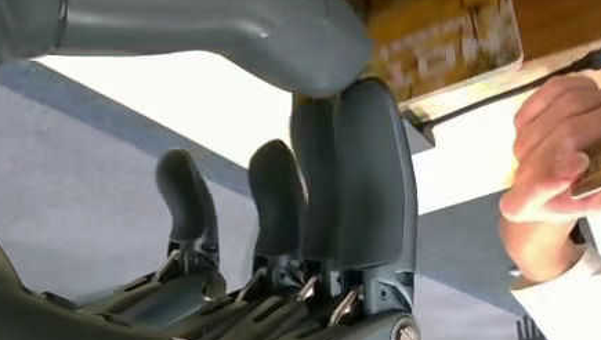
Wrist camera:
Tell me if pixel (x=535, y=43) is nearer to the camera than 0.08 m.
nope
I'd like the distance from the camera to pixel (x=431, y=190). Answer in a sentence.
Its depth is about 0.565 m.
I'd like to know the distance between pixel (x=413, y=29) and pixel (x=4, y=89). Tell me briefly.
Roughly 1.799 m.
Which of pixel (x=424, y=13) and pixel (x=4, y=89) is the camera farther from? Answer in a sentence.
Pixel (x=4, y=89) is further.
